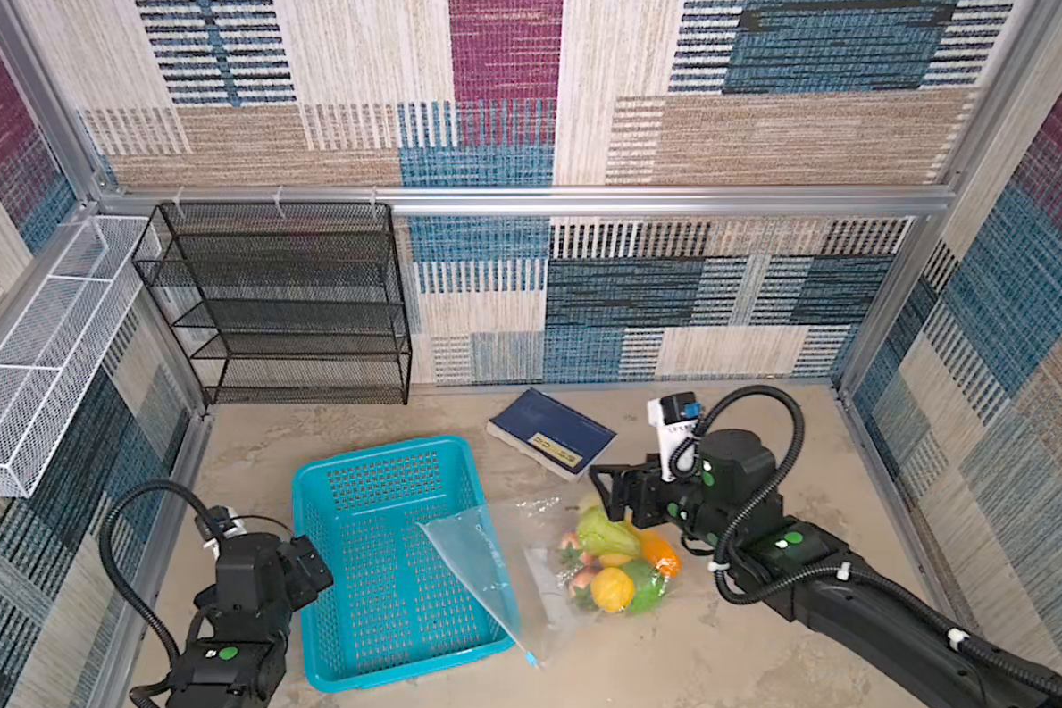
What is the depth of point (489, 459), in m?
1.117
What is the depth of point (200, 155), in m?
0.915
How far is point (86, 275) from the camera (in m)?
0.897
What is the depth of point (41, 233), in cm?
85.9
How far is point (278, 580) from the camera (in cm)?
65.4
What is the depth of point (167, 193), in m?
0.940
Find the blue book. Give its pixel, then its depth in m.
(551, 433), 1.144 m
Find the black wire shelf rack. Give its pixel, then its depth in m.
(269, 304), 1.118 m
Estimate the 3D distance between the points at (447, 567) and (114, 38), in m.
0.743
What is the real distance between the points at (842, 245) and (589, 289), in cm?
39.5
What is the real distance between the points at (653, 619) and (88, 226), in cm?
93.0
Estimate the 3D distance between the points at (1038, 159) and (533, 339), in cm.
71.2
